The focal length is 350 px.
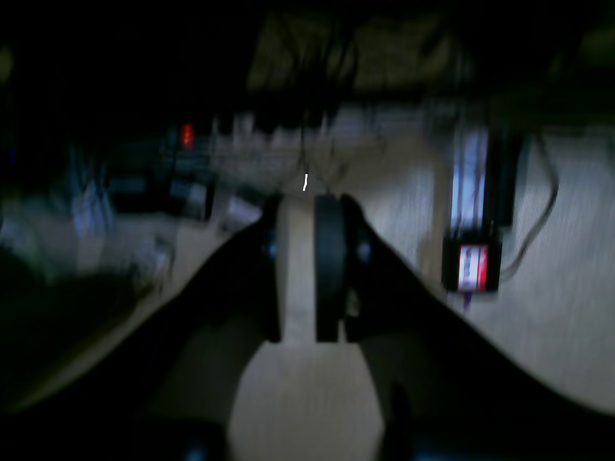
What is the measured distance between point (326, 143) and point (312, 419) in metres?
0.58

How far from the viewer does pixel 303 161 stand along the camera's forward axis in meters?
0.70

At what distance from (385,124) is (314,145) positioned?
0.460ft

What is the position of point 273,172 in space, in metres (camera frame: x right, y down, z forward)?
(-0.069, -0.117, 0.705)

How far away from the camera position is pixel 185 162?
697mm

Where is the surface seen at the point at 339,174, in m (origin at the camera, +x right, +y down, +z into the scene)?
(0.063, -0.112, 0.697)

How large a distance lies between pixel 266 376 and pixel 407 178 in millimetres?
504

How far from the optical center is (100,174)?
685 mm

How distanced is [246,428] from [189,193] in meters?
0.54

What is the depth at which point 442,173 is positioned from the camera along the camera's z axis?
2.164 feet

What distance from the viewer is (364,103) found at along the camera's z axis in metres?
0.60

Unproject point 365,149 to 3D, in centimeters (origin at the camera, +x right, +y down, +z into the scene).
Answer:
(11.2, -15.7, 67.6)

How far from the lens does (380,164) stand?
0.68 m

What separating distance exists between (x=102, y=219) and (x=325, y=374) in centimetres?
56.5

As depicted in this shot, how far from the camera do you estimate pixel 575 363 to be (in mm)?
731

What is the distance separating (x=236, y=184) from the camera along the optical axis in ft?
2.37

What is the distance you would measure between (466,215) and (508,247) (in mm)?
124

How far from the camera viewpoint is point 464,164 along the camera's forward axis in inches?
25.06
